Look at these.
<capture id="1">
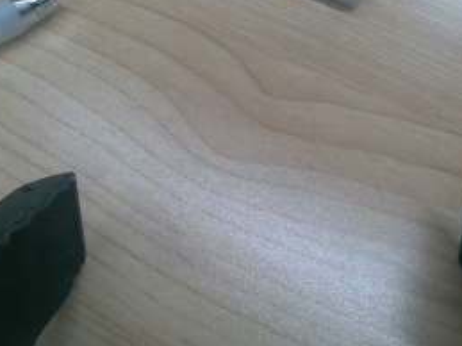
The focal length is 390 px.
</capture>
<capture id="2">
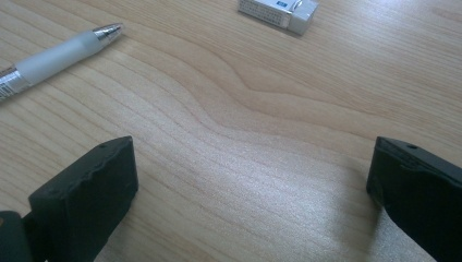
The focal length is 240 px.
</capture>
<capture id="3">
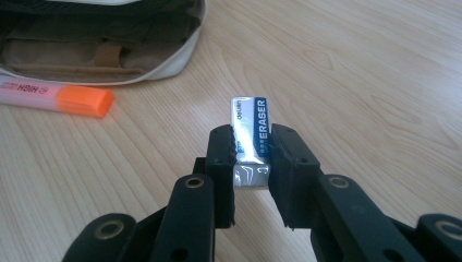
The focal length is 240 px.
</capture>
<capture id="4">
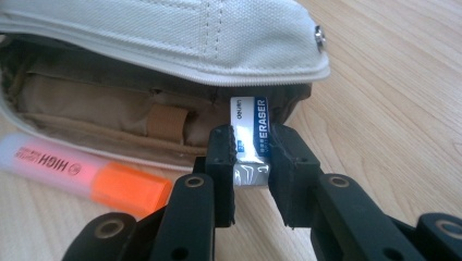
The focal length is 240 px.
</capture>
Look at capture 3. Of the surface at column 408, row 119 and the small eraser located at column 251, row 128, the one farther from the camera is the surface at column 408, row 119.
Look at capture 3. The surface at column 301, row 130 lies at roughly 17 cm from the camera.
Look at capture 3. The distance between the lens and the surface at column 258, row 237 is 14 cm.
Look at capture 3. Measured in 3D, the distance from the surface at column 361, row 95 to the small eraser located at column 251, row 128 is 13 cm.
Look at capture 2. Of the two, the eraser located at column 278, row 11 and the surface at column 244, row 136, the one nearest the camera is the surface at column 244, row 136.
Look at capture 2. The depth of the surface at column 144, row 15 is 14 cm.
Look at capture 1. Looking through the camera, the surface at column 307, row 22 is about 13 cm away.
